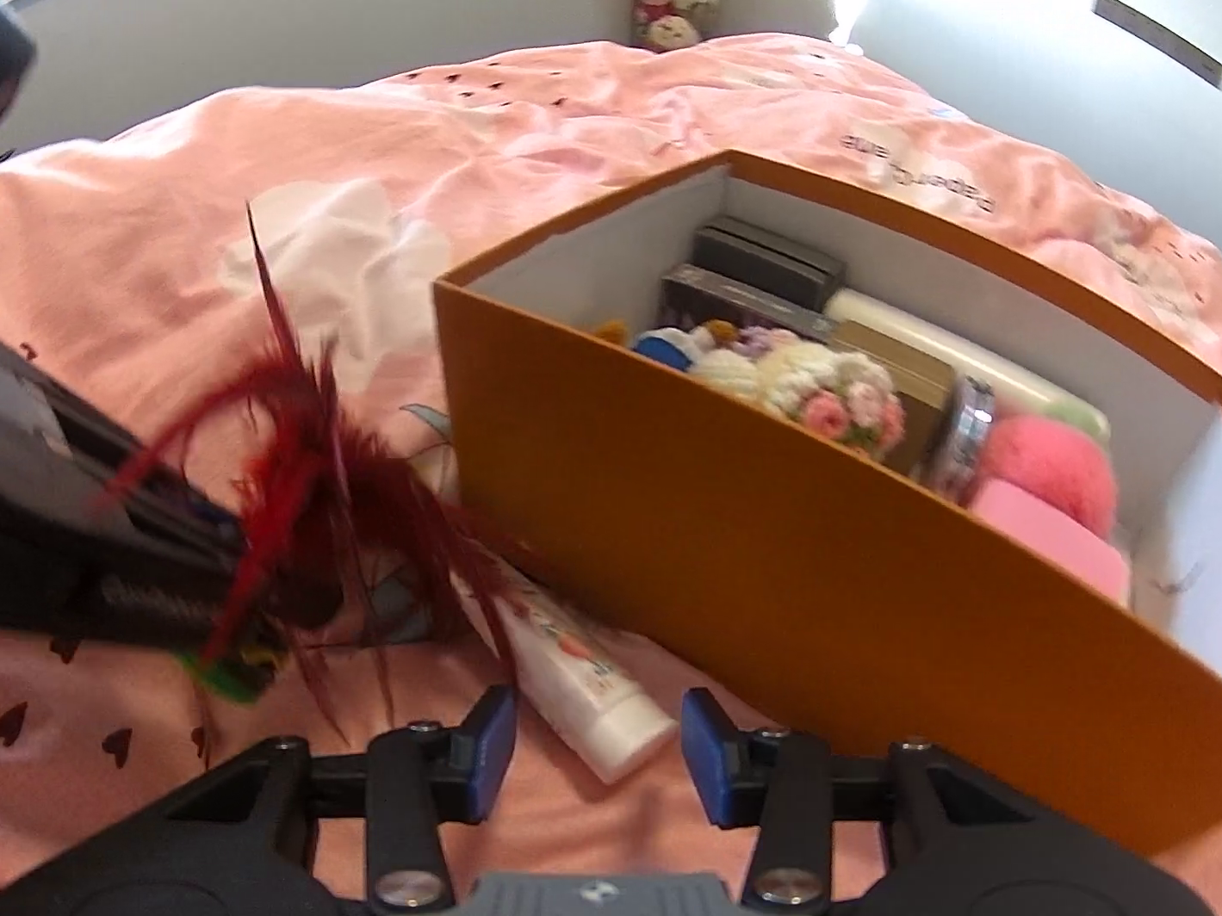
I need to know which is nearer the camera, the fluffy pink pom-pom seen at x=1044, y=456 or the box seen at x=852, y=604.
The box.
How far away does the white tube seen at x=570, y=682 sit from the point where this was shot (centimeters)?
19.0 cm.
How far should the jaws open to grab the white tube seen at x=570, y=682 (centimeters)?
2.9 cm.
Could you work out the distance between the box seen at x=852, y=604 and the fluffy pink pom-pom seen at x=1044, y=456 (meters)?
0.136 m.
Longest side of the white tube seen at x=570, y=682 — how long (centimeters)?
6.8 cm.
